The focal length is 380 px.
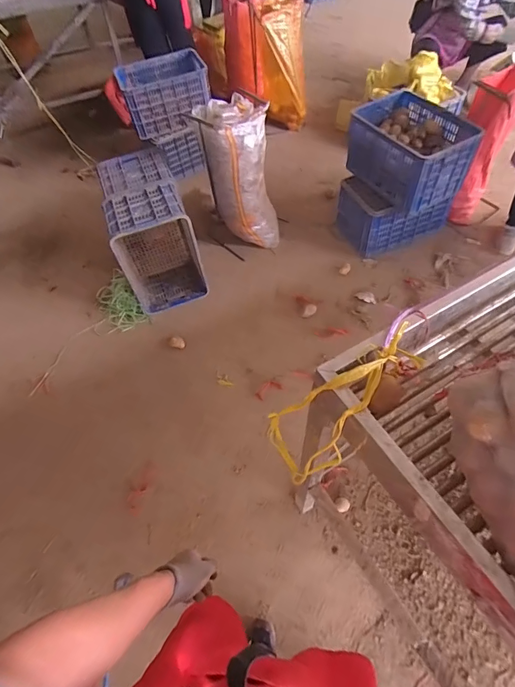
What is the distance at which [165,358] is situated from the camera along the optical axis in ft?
5.963

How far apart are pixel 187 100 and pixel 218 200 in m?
0.851

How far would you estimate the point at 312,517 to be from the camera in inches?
54.09

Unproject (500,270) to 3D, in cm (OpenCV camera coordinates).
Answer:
(51.7, -15.6, 81.8)

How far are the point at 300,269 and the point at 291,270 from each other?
49mm

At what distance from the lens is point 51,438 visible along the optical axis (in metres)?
1.579

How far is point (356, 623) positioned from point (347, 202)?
1788 mm

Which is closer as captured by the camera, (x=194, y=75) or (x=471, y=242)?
(x=471, y=242)

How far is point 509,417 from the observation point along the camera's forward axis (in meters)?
0.511

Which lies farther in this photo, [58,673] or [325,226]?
[325,226]

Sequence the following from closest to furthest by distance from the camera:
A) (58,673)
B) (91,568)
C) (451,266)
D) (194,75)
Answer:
(58,673) < (91,568) < (451,266) < (194,75)

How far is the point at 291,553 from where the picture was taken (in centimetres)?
131.8

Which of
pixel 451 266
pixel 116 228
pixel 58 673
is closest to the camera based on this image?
pixel 58 673

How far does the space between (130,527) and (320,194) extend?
2090 mm

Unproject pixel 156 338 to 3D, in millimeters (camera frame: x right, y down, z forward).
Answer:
(-489, -23, 1864)

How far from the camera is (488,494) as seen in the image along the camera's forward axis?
20.42 inches

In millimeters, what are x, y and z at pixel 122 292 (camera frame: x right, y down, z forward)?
(-682, -258, 1944)

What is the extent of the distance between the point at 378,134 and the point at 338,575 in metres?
1.791

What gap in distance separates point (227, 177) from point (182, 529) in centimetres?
149.9

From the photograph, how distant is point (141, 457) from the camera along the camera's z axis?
60.72 inches

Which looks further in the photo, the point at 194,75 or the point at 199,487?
the point at 194,75

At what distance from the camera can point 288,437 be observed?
1512 millimetres

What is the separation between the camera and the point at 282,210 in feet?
7.775
